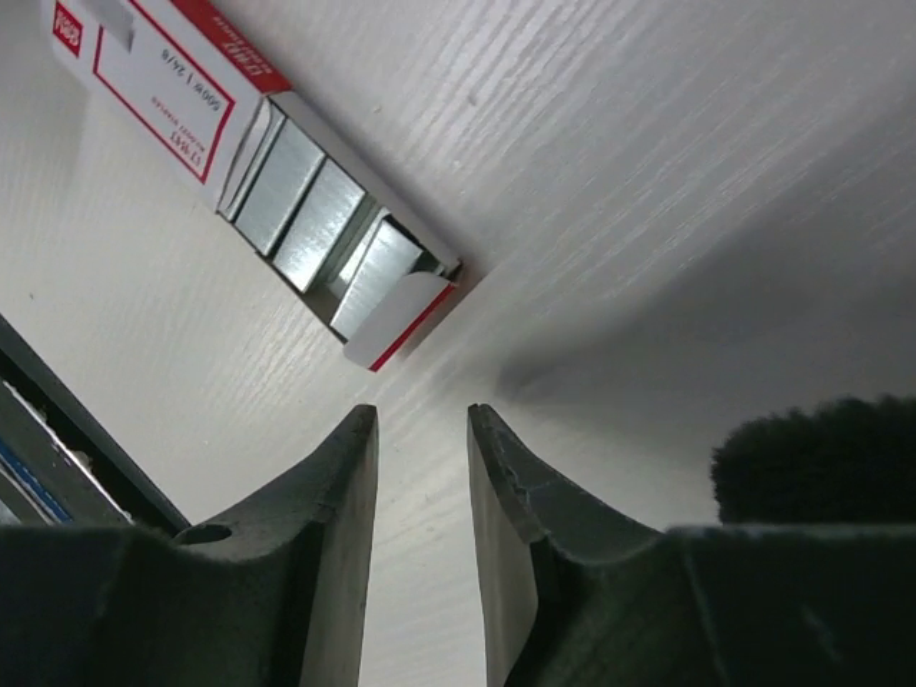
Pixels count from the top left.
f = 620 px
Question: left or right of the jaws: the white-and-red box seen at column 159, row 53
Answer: Left

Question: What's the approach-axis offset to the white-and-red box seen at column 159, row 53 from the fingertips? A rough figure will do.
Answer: 0.06 m

